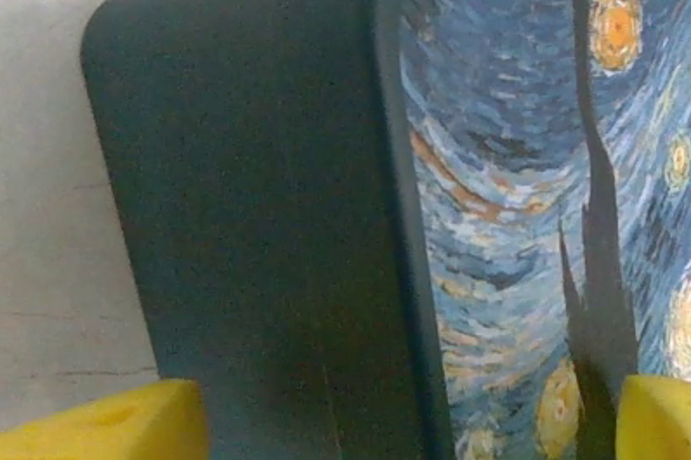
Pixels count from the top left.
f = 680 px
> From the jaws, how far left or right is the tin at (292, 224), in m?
0.013 metres to the left
